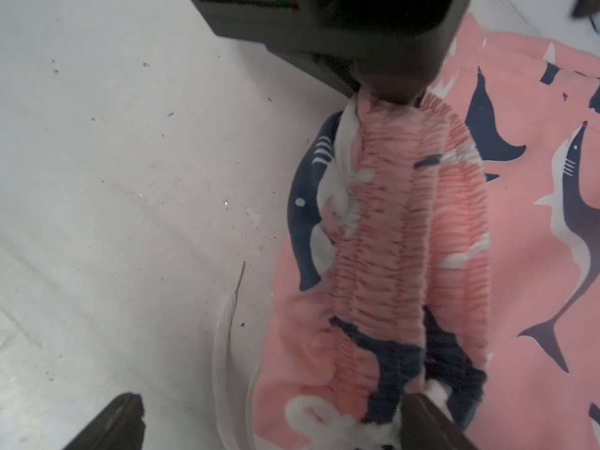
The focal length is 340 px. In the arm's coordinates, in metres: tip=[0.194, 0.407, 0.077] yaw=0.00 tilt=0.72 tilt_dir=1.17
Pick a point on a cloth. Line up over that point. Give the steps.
Cloth: at (514, 252)
Spot straight below the gripper: (235, 368)
Offset right in the picture ≈ 0.153 m
Offset up in the picture ≈ 0.052 m
Picture right, in the arm's axes = (cos(yaw), sin(yaw)) = (cos(0.00), sin(0.00)) = (1.000, 0.000)
Picture up, in the arm's axes = (-sin(yaw), cos(yaw)) = (0.000, 1.000)
Move = offset right × picture right + offset up × picture up = 0.153 × (1.000, 0.000) + 0.052 × (0.000, 1.000) = (0.153, 0.052) m
New position = tip + move = (0.194, 0.407) + (0.153, 0.052) = (0.347, 0.459) m
Distance to move = √(0.153² + 0.052²) = 0.162 m
Lined up before the move (within 0.02 m)? 0.162 ≥ 0.02, so no
